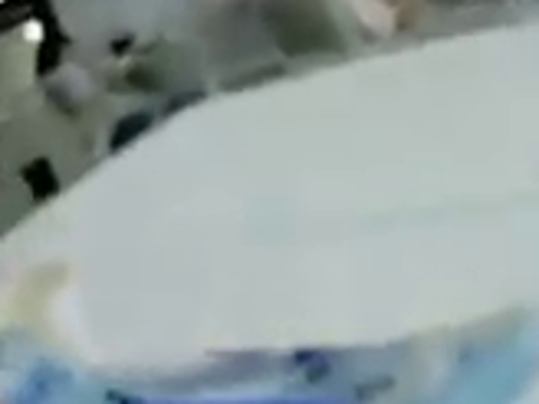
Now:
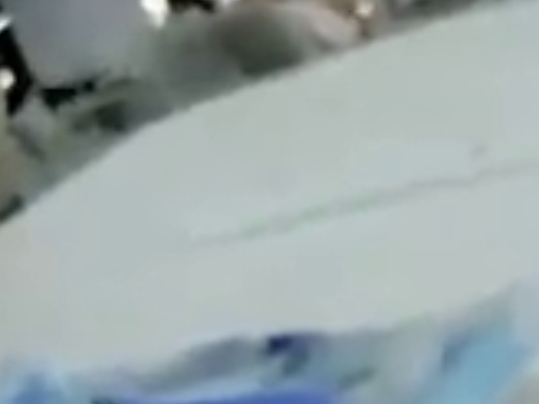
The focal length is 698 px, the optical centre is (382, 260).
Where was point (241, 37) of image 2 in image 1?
[279, 9]
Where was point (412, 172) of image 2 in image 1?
[476, 188]
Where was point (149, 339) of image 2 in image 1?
[263, 312]
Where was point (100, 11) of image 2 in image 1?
out of view
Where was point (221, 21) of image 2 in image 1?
out of view
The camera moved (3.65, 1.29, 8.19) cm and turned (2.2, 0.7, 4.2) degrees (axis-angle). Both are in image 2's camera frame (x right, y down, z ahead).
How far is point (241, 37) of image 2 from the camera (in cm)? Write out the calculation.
Match in image 1: (279, 9)
Lens distortion: too large to triangulate
Depth ≈ 237.7 cm
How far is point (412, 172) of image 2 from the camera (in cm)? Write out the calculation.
Match in image 1: (476, 188)
Lens distortion: small
Without the rotation = (476, 188) rotated by (-2.2, -0.7, -4.2) degrees = (463, 209)
Shift in x = 463 - 412 = 51 px
Pixels from centre = 463 - 382 = 81 px
Depth = (focal length * move right - pixels from centre * move ahead) / shift = (698 * 3.65 - 81 * 8.19) / 51 = (2547.7 - 663.39) / 51 = 1884.31 / 51 = 36.9 cm
